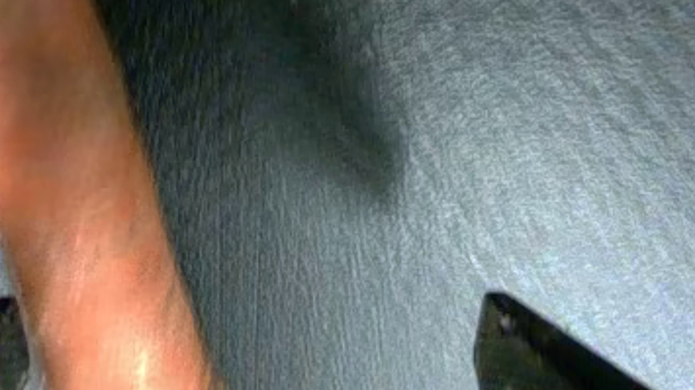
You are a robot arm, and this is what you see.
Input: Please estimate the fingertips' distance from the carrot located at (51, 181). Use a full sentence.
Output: The distance separating the carrot located at (51, 181) from the fingertips is 39 millimetres.
